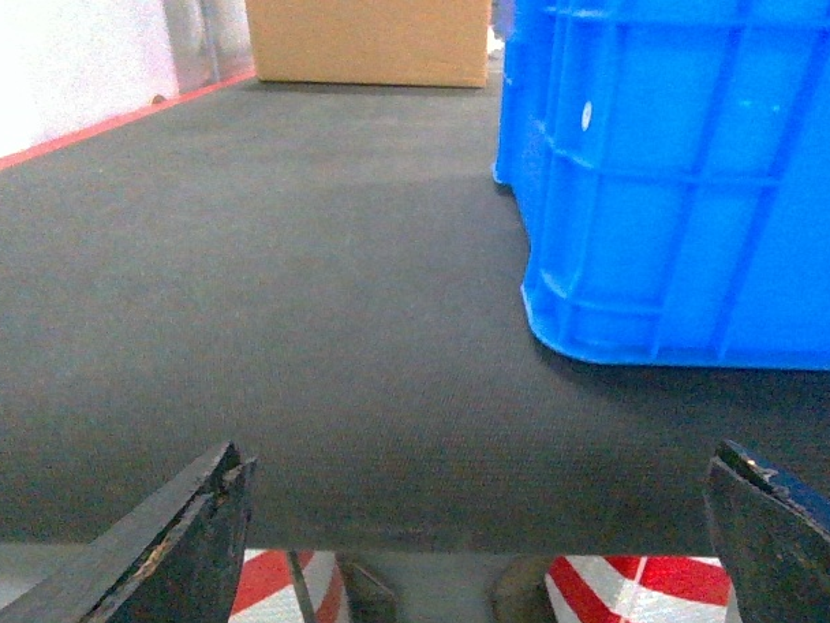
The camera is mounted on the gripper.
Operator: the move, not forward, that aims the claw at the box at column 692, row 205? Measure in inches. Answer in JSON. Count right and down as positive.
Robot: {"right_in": 4, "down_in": 0}
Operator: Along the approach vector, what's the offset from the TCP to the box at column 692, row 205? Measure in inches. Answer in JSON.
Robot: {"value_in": 5}
